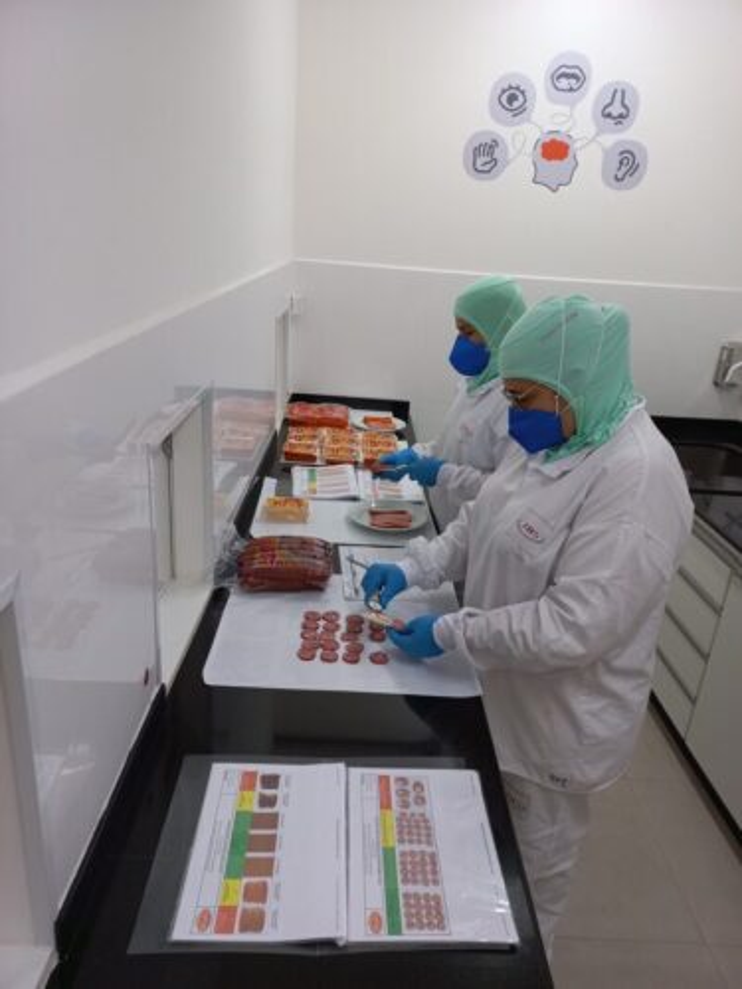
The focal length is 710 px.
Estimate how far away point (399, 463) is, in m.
2.33
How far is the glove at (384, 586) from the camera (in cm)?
157.2
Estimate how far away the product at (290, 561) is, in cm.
176.8
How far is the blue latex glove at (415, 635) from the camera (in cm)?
144.9
